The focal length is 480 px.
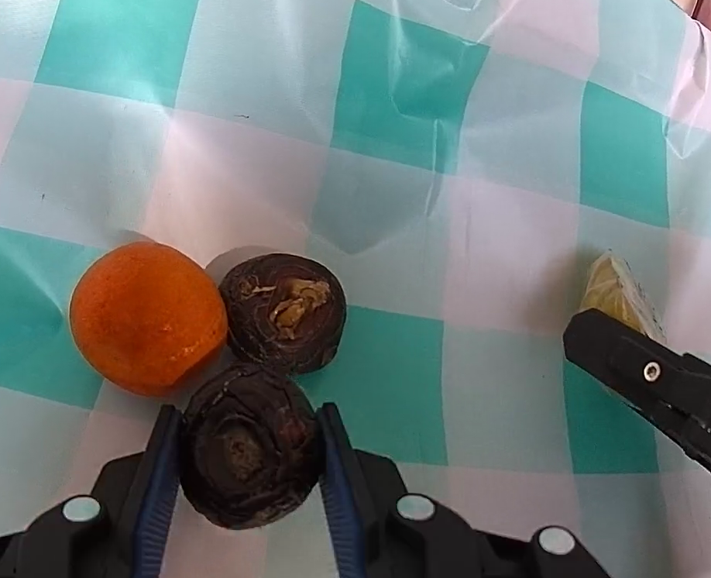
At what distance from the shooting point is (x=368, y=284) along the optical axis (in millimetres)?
175

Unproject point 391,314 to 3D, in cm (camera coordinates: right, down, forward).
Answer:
(1.3, 0.9, 17.4)

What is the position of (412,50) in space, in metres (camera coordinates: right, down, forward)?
(0.024, -0.085, 0.157)

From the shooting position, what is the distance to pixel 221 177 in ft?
0.52

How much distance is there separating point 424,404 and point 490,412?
27mm

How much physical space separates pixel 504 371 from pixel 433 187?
0.07 meters

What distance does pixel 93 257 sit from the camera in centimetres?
14.0

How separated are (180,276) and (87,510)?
69 mm

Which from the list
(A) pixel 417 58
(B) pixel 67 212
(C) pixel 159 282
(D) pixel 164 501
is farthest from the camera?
(A) pixel 417 58

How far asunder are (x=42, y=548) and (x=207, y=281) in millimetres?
84

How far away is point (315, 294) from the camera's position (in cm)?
14.5

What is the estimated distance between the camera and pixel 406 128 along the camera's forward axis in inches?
6.68

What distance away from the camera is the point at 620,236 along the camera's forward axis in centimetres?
19.2

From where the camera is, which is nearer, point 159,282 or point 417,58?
point 159,282

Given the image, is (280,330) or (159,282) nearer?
(159,282)

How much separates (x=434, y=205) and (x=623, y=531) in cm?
15.1

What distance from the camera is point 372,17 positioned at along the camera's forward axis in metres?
0.15

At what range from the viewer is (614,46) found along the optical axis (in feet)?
0.56

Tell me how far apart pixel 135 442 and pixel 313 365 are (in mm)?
58

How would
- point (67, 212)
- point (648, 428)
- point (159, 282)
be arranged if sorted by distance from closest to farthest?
point (159, 282), point (67, 212), point (648, 428)

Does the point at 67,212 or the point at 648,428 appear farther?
the point at 648,428

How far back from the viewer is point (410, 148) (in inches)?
6.80

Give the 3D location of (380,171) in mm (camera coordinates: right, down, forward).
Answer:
(10, -42, 171)
